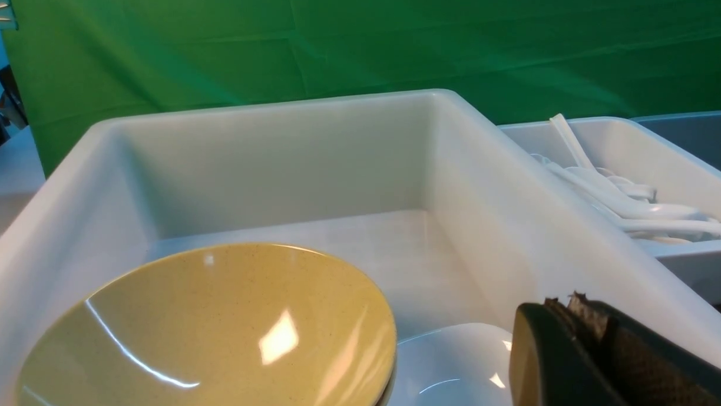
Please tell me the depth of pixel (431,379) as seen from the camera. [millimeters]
420 mm

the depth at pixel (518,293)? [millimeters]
460 mm

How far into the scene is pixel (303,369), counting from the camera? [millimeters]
412 mm

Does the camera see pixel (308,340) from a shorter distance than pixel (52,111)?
Yes

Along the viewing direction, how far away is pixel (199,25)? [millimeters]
640 mm

